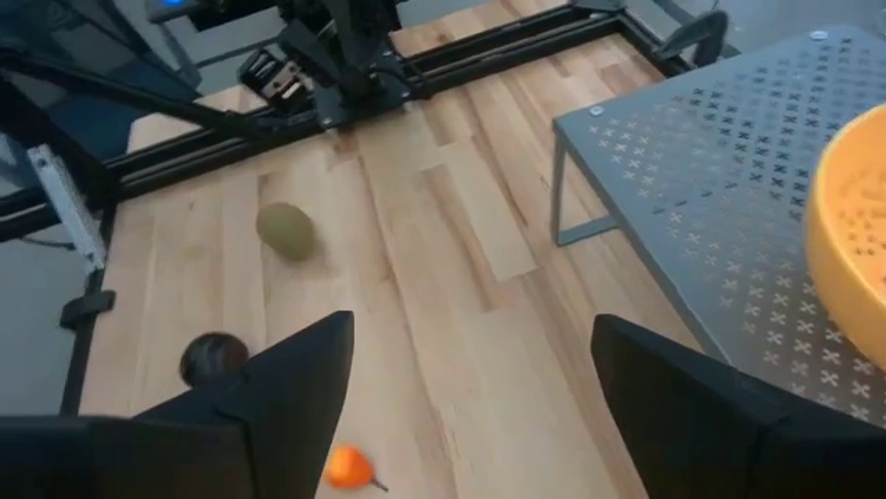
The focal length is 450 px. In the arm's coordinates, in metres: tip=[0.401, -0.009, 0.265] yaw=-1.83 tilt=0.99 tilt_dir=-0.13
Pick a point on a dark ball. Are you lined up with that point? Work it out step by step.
Dark ball: pixel (216, 352)
Going straight down, the gripper lands at: (525, 493)
Offset right in the image ≈ -0.254 m
Offset up in the image ≈ 0.107 m
Image right, in the arm's axes = (cos(yaw), sin(yaw)) = (cos(-1.83), sin(-1.83)) = (-0.256, -0.967)
Image up, in the arm's axes = (-sin(yaw), cos(yaw)) = (0.967, -0.256)
Move = offset right * image right + offset up * image up = -0.254 * (-0.256, -0.967) + 0.107 * (0.967, -0.256) = (0.168, 0.218) m
Target = tip + move = (0.401, -0.009) + (0.168, 0.218) = (0.569, 0.209) m
Length of the move = sqrt(0.168^2 + 0.218^2) = 0.275 m
Lined up (within 0.02 m)? 0.275 >= 0.02, so no
